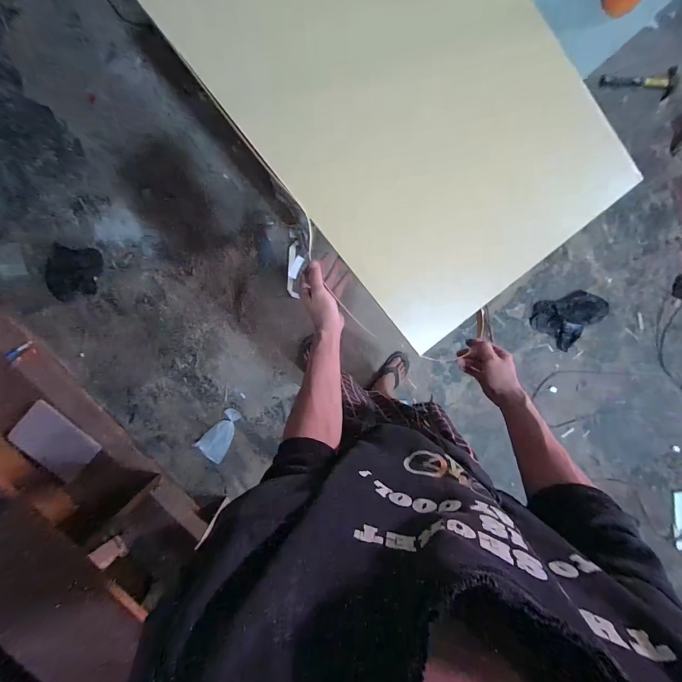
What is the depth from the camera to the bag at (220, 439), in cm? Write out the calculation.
Edges: (240, 415), (204, 456)
Physical size across the line of sight: about 26.0 cm
Size in the image = sqrt((240 - 204)^2 + (456 - 415)^2) = 55 px
Focal length: about 310 px
Distance from the camera = focal length * physical size / size in the image = 310 * 26.0 / 55 = 146.5 cm
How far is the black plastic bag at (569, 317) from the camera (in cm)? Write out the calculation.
Edges: (556, 347), (607, 301)
Physical size across the line of sight: about 31.3 cm
Size in the image = sqrt((607 - 556)^2 + (347 - 301)^2) = 69 px
Distance from the camera = focal length * physical size / size in the image = 310 * 31.3 / 69 = 140.6 cm
